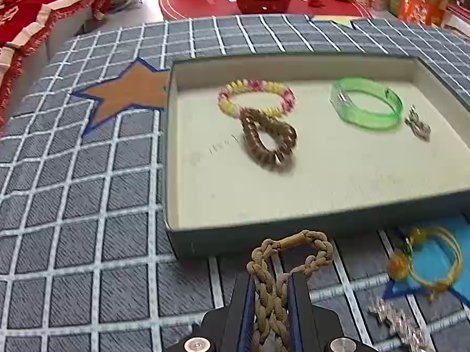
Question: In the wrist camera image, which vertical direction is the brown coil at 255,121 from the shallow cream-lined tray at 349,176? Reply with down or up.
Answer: up

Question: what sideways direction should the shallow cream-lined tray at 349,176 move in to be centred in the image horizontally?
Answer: left

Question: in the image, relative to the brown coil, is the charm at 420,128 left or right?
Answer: right

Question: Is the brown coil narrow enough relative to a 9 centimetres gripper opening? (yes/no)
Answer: yes

